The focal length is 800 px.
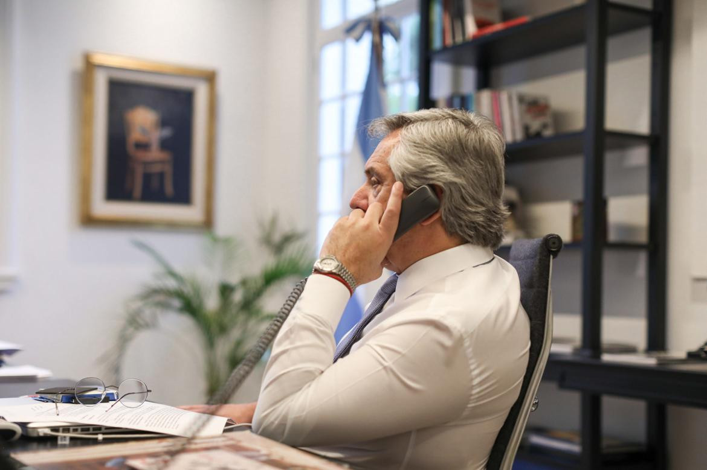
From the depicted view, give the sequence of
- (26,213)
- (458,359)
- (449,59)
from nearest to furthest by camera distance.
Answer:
(458,359), (449,59), (26,213)

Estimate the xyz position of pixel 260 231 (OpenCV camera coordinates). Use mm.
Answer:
(-620, -24, 5301)

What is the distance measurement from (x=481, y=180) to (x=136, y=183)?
3.77 m

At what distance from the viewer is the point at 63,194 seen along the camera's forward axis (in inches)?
184

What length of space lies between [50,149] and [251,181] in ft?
4.26

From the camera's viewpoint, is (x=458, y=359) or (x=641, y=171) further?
(x=641, y=171)

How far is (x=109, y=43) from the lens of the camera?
485 centimetres

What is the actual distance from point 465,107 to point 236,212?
2304 millimetres

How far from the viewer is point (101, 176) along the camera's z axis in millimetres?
4789

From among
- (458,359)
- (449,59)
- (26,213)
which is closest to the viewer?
(458,359)

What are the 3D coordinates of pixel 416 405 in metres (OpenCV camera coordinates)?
(0.10, 0.27, 1.26)

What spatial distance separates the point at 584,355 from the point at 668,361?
34 cm

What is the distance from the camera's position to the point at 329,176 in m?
4.91

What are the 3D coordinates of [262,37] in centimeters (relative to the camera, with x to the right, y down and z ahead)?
(-62, -135, 543)

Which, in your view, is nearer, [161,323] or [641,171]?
[641,171]

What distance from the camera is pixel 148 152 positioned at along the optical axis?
195 inches

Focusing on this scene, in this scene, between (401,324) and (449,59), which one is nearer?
(401,324)

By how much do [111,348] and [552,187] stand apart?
9.32 feet

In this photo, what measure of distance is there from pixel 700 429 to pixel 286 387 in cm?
207

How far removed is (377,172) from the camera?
1569 mm

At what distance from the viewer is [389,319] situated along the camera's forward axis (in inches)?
52.9

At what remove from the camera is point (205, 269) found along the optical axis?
516 cm

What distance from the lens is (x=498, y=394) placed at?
135 centimetres
